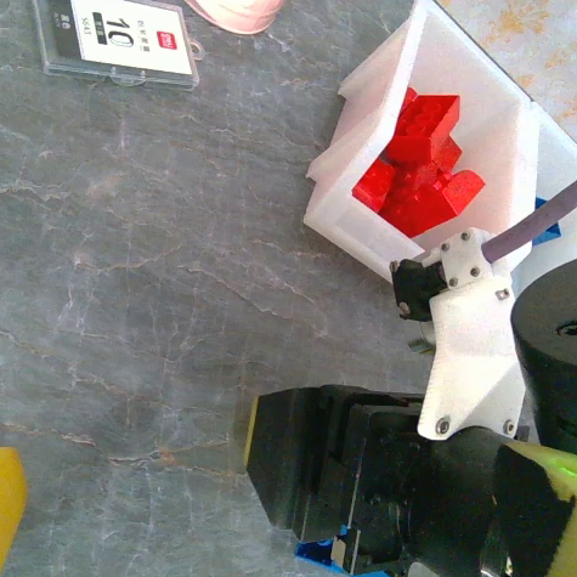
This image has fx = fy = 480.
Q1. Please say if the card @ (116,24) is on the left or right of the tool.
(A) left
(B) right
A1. A

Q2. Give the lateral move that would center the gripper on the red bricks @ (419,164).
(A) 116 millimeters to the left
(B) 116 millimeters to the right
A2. B

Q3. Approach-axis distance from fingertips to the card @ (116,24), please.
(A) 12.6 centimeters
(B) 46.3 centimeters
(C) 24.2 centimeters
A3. C

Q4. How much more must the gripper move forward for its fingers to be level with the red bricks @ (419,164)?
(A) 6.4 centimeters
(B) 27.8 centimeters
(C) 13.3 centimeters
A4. B

